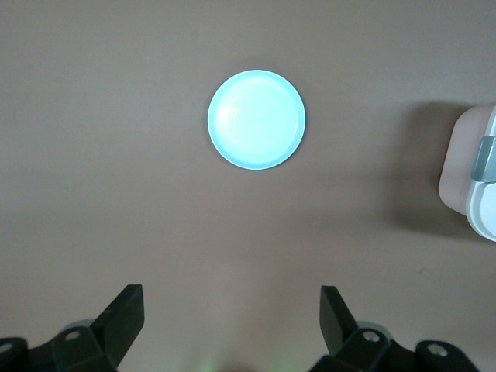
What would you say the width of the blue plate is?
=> about 184 mm
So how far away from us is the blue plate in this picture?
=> about 576 mm
